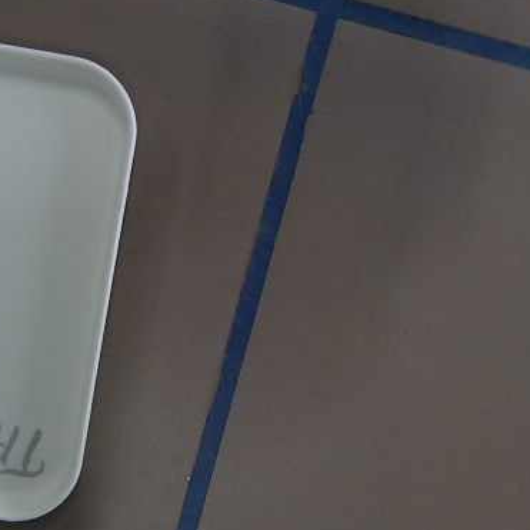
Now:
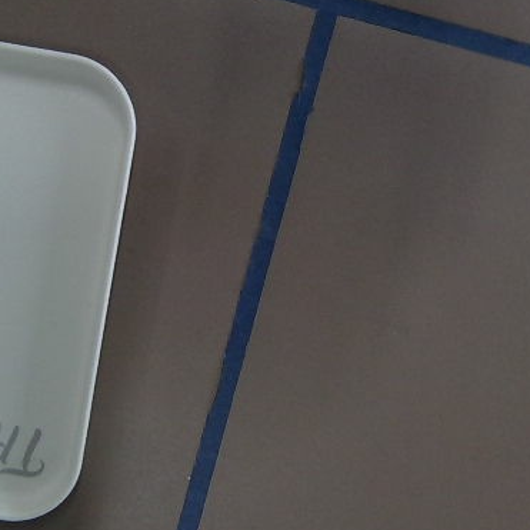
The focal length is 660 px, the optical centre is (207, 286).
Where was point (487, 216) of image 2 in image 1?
[486, 218]
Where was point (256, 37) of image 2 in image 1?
[256, 40]
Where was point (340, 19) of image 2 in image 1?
[340, 22]
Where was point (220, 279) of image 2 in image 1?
[220, 280]
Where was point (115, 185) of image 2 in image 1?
[115, 186]
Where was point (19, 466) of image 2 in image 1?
[19, 466]
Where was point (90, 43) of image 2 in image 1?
[91, 45]
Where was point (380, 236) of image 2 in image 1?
[380, 238]
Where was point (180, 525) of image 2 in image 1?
[180, 525]
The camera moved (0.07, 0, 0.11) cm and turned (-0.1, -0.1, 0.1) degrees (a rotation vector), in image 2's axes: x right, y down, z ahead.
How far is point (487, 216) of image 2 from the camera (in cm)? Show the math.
Match in image 1: (486, 218)
Lens distortion: small
With the camera's turn undone = (486, 218) rotated by (0.1, 0.1, -0.1) degrees = (487, 216)
Shift in x = 487 - 487 = 0 px, too small to triangulate
Depth by eye ≈ 32.4 cm
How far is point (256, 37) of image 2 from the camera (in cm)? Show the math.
Match in image 1: (256, 40)
Lens distortion: small
With the camera's turn undone = (256, 40) rotated by (0.1, 0.1, -0.1) degrees = (257, 39)
Shift in y = 39 - 37 = 2 px, too small to triangulate
Depth by eye ≈ 31.7 cm
